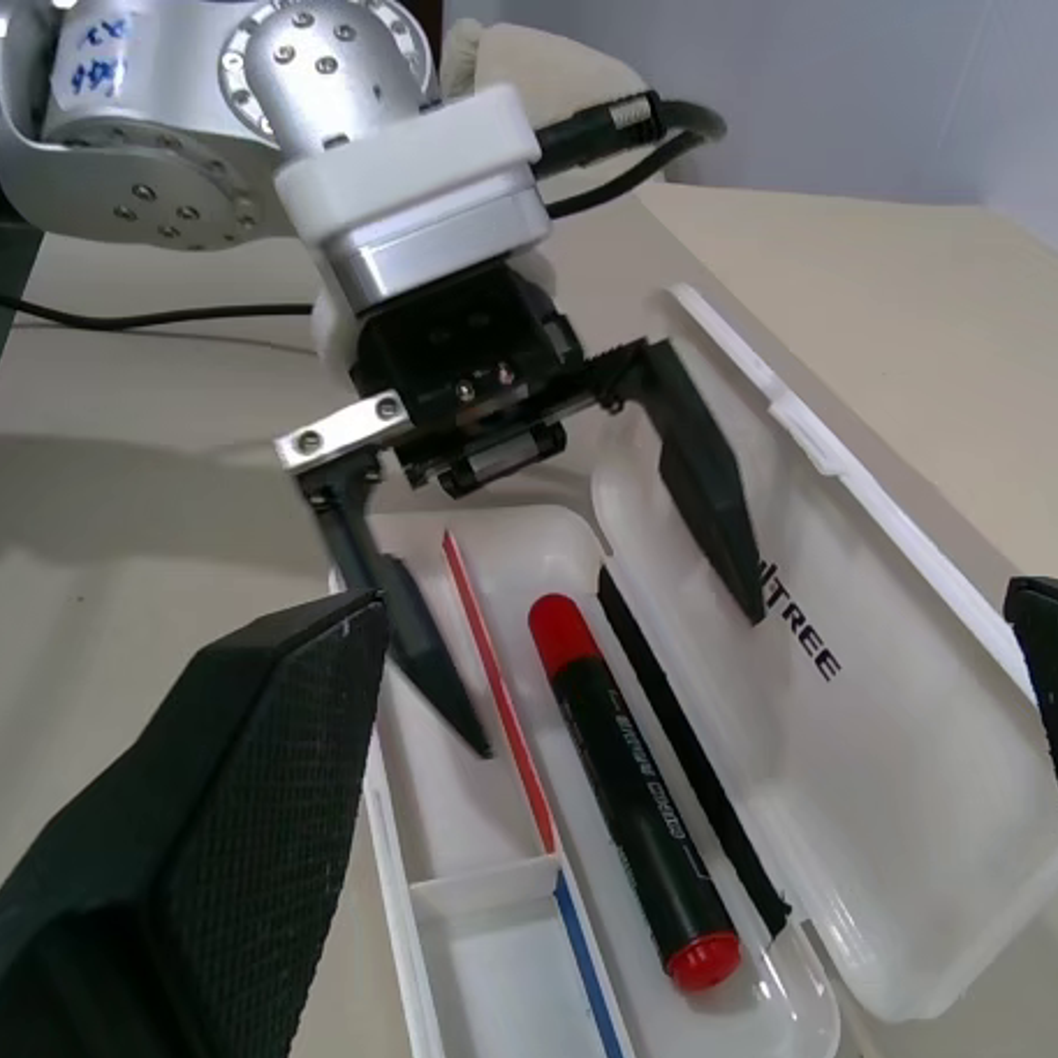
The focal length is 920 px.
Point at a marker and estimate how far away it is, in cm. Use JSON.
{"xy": [695, 936], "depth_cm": 21.0}
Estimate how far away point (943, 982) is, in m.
0.201
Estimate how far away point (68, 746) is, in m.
0.237
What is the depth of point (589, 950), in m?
0.207
